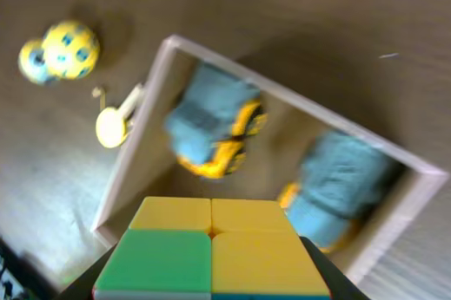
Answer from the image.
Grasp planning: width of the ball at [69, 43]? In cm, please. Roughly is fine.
6

